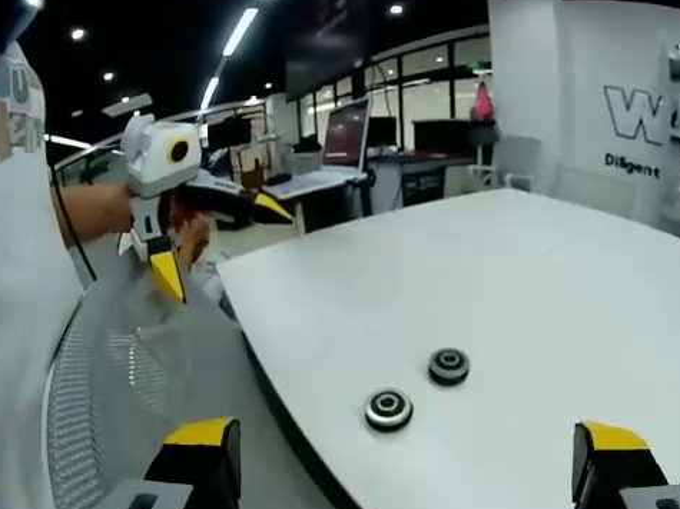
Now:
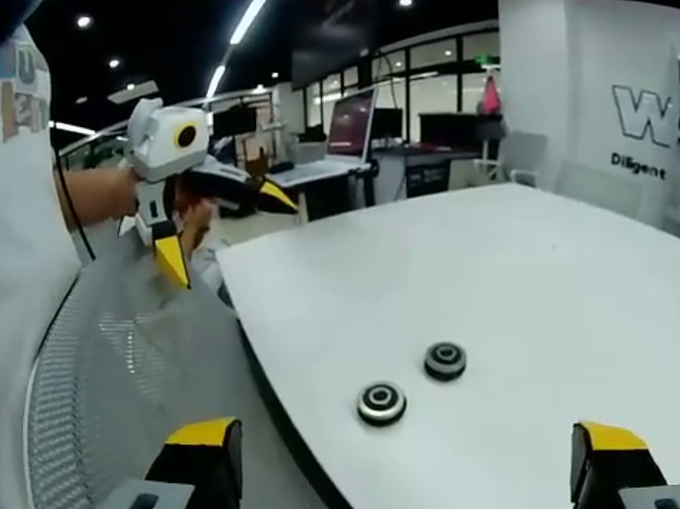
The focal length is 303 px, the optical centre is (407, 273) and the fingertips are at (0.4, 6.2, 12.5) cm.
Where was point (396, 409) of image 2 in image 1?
[403, 415]
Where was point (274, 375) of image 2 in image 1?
[280, 384]
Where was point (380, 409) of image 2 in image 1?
[387, 415]
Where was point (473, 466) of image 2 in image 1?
[478, 468]
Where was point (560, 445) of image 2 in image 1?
[562, 448]
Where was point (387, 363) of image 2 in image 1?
[390, 370]
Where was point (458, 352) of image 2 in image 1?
[461, 358]
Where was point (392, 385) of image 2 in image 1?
[399, 392]
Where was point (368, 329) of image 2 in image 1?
[371, 338]
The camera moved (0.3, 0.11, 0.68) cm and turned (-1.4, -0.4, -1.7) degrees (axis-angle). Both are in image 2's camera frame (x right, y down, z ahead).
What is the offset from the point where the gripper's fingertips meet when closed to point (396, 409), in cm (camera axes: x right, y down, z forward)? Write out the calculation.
Same point in image 1: (403, 415)
Lens distortion: small
Corrected for the turn = (403, 415) rotated by (1.4, 0.4, 1.7) degrees = (401, 406)
Parallax in x = 401 - 396 = 5 px, too small to triangulate
Depth ~ 23.8 cm
Right of the camera ~ -0.9 cm
Down from the camera ~ 11.5 cm
From the fingertips = (right, down, depth) - fingertips = (-0.9, 11.5, 23.8) - (0.4, 6.2, 12.5) = (-1.3, 5.3, 11.3) cm
Between the fingers? no
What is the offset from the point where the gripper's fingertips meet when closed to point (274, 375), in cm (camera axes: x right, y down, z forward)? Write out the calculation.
Same point in image 1: (280, 384)
Lens distortion: too large to triangulate
Depth ~ 28.7 cm
Right of the camera ~ -14.2 cm
Down from the camera ~ 10.8 cm
From the fingertips = (right, down, depth) - fingertips = (-14.2, 10.8, 28.7) - (0.4, 6.2, 12.5) = (-14.6, 4.6, 16.2) cm
Between the fingers? no
